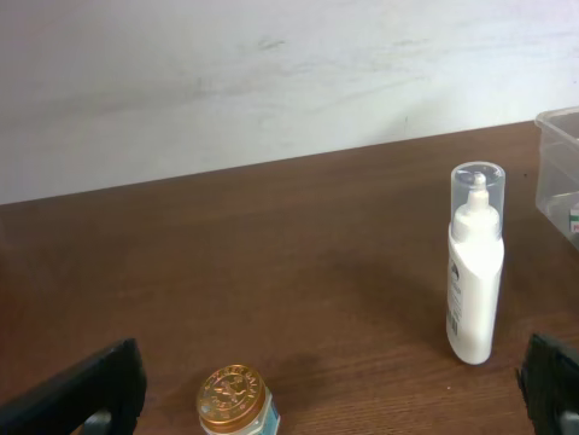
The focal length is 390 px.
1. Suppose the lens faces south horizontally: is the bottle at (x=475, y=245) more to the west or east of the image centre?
West
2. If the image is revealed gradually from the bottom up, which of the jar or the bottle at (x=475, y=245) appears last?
The bottle
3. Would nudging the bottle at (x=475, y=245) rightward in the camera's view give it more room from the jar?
Yes
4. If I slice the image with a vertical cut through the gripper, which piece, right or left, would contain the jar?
Left
